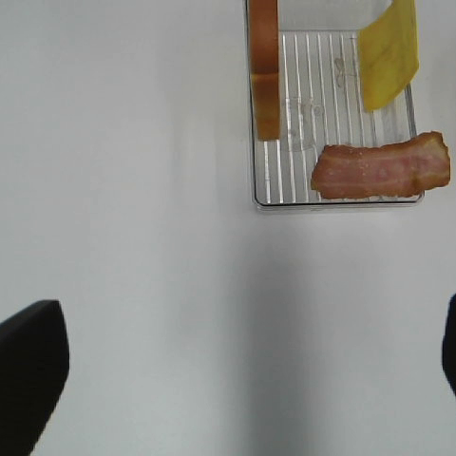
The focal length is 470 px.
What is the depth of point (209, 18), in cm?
43.9
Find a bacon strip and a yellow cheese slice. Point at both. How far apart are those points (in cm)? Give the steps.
Bacon strip: pixel (412, 166), depth ≈ 36.8 cm
Yellow cheese slice: pixel (389, 40), depth ≈ 40.3 cm
Offset in the image plane ≈ 11.1 cm
Depth offset = 40.3 - 36.8 = 3.5 cm
Total distance = √(offset in the image plane² + depth offset²) = √(11.1² + 3.5²) = 11.6 cm
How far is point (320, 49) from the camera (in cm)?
44.2
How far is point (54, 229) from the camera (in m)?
0.383
